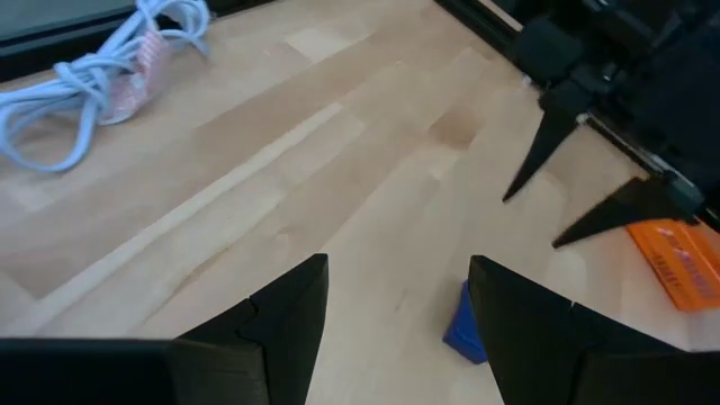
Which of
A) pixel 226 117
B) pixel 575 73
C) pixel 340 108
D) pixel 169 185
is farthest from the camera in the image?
pixel 340 108

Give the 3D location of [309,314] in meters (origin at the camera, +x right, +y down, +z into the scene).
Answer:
(-0.012, 0.025, 0.083)

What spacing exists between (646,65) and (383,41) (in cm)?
34.7

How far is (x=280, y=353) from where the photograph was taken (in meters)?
0.07

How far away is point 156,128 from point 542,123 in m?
0.28

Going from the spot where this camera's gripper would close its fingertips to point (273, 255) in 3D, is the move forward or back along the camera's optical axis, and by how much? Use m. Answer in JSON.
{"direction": "forward", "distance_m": 0.157}

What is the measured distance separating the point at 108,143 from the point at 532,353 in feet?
0.97

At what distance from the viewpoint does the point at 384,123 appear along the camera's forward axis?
39.7 cm

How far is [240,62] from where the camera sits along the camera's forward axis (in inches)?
14.06

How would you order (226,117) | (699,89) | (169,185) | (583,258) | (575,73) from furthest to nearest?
(583,258), (226,117), (169,185), (575,73), (699,89)

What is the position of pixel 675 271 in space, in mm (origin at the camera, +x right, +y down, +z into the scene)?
(381, 80, 439)

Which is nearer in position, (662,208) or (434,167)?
(662,208)

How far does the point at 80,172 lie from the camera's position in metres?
0.24

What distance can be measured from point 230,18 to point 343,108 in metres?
0.16

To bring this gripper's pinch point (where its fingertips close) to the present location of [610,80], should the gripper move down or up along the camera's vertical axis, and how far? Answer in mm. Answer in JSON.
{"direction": "up", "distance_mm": 94}

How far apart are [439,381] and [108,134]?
30.3 centimetres

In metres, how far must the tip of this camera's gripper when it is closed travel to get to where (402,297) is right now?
0.19

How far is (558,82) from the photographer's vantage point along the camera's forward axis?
0.739ft

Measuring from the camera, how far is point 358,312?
270 millimetres

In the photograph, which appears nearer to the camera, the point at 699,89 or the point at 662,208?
the point at 699,89

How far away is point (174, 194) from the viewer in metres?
0.26

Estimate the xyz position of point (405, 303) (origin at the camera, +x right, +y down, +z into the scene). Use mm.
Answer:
(34, 77, 291)

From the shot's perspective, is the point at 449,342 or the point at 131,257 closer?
the point at 131,257

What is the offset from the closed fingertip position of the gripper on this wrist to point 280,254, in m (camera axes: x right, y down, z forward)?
(-0.071, 0.017, 0.160)

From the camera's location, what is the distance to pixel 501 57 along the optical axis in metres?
0.62

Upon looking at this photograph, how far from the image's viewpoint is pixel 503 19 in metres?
0.69

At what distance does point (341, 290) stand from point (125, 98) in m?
0.22
